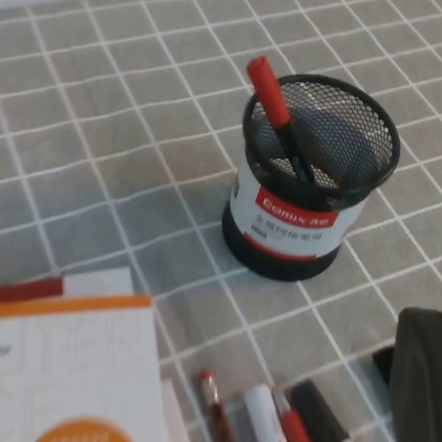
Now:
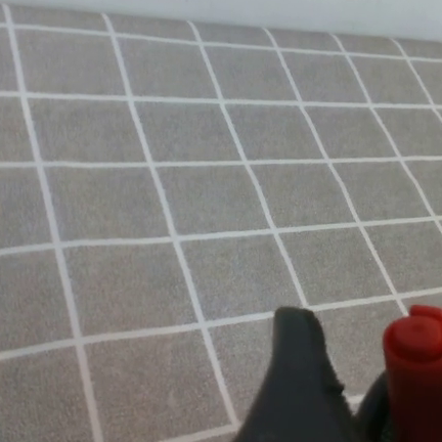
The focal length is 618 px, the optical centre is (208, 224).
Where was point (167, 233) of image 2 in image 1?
[188, 94]
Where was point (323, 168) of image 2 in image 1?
[272, 48]
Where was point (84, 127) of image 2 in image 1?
[135, 51]
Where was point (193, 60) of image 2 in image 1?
[188, 3]
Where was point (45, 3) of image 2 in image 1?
out of view
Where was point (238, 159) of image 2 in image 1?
[221, 52]
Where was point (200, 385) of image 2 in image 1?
[214, 155]
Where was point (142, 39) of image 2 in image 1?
out of view
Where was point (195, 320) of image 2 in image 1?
[208, 130]
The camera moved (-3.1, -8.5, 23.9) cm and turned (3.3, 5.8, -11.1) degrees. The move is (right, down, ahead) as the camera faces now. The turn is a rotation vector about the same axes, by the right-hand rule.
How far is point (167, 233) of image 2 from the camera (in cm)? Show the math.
In image 1: (188, 94)
Lens distortion: small
With the camera's turn undone = (188, 94) rotated by (-3.3, -5.8, 11.1) degrees = (148, 122)
Parallax in y = 122 - 233 = -111 px
Pixels from centre = 122 - 224 = -102 px
Depth = (focal length · move down - pixels from centre · move ahead) / parallax = (618 · (-8.5) - (-102) · 23.9) / (-111) = (-5253 - (-2437.8)) / (-111) = -2815.2 / (-111) = 25.4 cm
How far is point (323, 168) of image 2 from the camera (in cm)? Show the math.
In image 1: (272, 48)
Lens distortion: small
With the camera's turn undone = (272, 48) rotated by (-3.3, -5.8, 11.1) degrees = (238, 96)
Parallax in x = 238 - 323 = -85 px
Pixels from centre = 238 - 208 = 30 px
Depth = (focal length · move right - pixels from centre · move ahead) / parallax = (618 · (-3.1) - 30 · 23.9) / (-85) = (-1915.8 - 717) / (-85) = -2632.8 / (-85) = 31.0 cm
